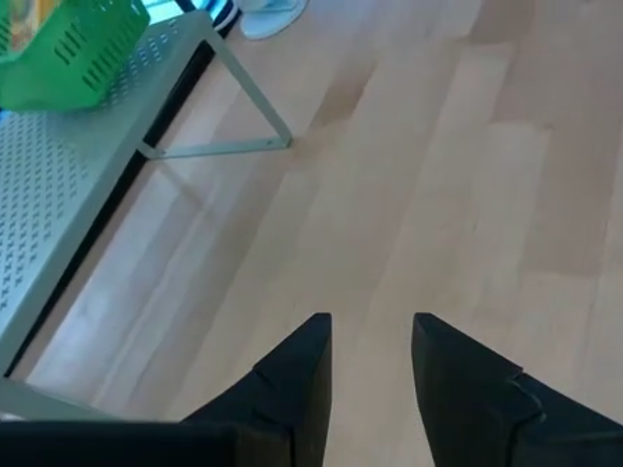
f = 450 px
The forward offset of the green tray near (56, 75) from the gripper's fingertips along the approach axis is 24.7 centimeters.
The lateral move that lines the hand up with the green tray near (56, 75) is 20.6 centimeters left.
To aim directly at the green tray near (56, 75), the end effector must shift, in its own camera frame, up.
